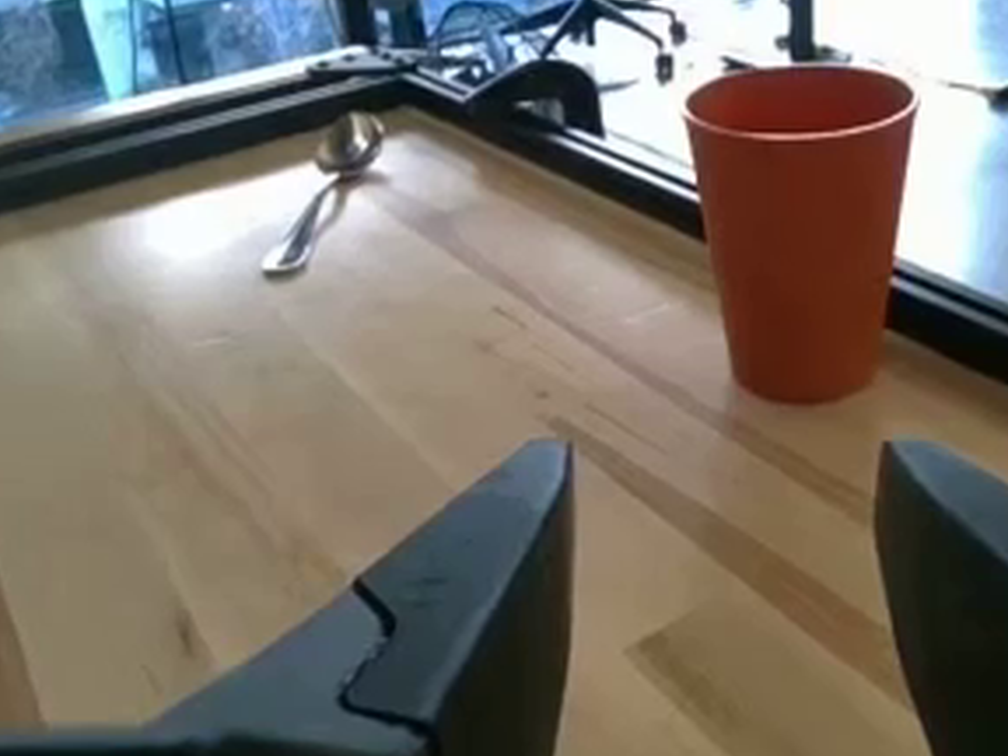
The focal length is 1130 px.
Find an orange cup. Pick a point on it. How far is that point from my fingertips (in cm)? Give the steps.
Where the fingertips would meet: pixel (745, 481), depth ≈ 10.9 cm
Orange cup: pixel (778, 271), depth ≈ 38.0 cm
Forward = object depth − fingertip depth = 38.0 − 10.9 = 27.1 cm
Right of the fingertips ≈ 3.7 cm
Down from the fingertips ≈ -2.4 cm
Distance = √(forward² + right² + down²) = √(27.1² + 3.7² + (-2.4)²) = 27.5 cm
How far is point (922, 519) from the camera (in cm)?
9.1
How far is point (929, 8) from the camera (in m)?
4.101
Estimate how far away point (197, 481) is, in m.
0.394
